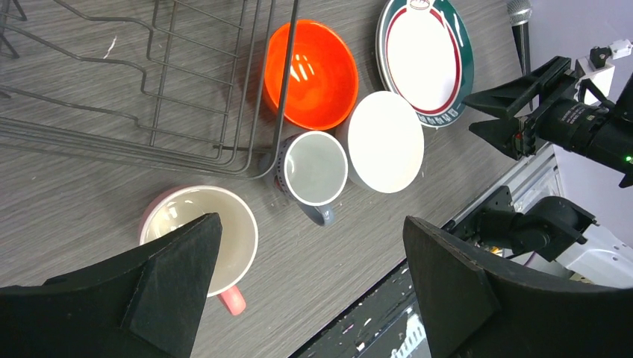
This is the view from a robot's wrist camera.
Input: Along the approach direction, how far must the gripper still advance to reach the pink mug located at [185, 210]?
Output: 8 cm
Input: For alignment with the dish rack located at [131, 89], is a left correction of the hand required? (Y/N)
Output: Y
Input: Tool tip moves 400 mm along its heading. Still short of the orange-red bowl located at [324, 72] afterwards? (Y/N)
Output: N
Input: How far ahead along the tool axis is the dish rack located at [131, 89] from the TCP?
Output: 17 cm
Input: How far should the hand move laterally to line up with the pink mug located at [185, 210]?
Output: 11 cm left
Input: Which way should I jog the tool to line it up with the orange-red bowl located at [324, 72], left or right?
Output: Right
